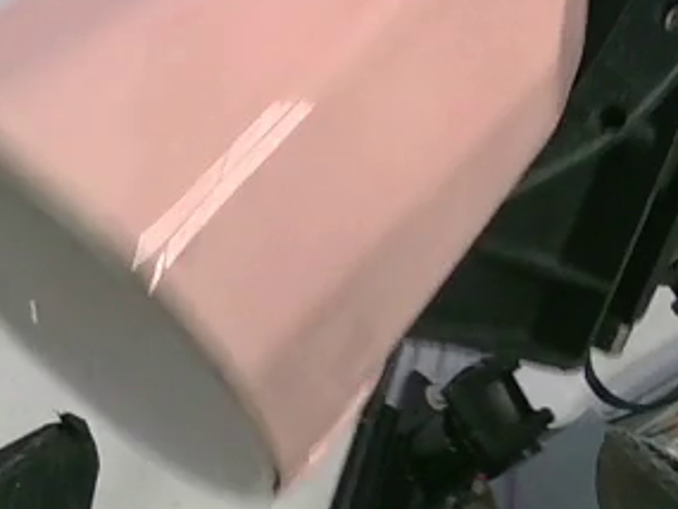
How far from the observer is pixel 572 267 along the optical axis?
239 millimetres

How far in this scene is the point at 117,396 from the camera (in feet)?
0.508

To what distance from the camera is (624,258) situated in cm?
23.8

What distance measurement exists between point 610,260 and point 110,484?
42.9cm

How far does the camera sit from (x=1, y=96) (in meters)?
0.114

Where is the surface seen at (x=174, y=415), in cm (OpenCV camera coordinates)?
(-2.5, 2.5, 14.3)

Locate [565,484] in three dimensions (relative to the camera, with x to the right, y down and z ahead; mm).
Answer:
(223, 226, 901)

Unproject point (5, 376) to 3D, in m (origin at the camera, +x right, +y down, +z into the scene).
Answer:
(-0.206, 0.076, 0.582)

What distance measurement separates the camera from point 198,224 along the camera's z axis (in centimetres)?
11.6

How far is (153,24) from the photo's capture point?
12.6 cm

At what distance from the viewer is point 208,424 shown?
0.444ft

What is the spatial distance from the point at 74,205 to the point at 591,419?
0.958m

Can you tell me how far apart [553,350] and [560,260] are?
2.4 centimetres

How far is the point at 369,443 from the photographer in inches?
29.36

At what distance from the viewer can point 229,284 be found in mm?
118

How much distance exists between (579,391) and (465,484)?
0.147 m
